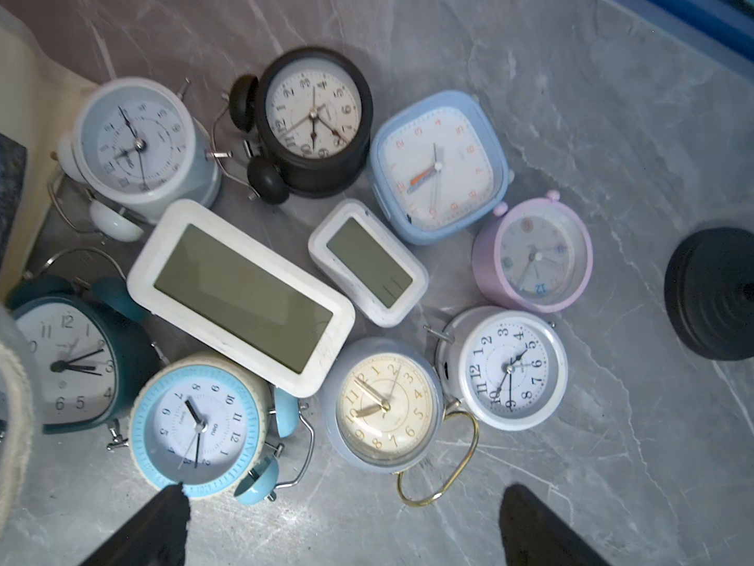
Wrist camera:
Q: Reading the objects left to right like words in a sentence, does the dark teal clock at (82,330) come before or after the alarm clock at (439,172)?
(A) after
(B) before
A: (B)
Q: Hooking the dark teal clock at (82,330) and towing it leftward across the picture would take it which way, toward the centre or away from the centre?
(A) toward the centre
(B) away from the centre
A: (B)
